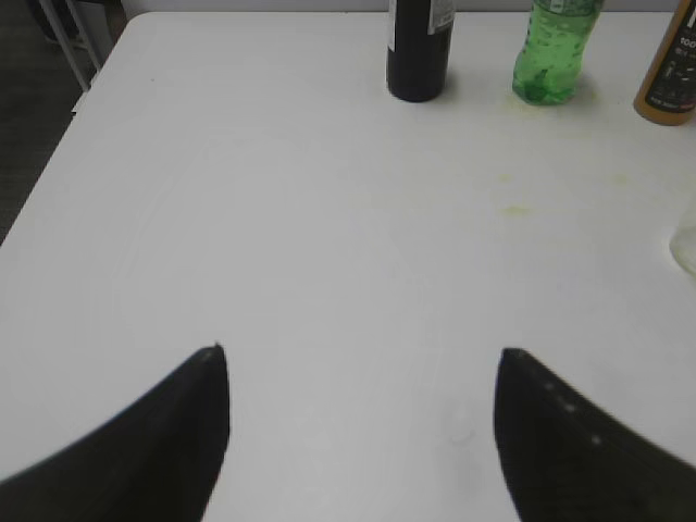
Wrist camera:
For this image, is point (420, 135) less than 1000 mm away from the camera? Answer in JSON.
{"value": true}
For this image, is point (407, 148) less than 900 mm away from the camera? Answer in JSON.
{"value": true}
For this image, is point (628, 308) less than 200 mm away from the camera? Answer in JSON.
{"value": false}
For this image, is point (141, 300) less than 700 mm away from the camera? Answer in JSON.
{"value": true}
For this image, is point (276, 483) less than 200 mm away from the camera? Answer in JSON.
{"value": false}
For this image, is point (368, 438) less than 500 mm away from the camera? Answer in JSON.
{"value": true}
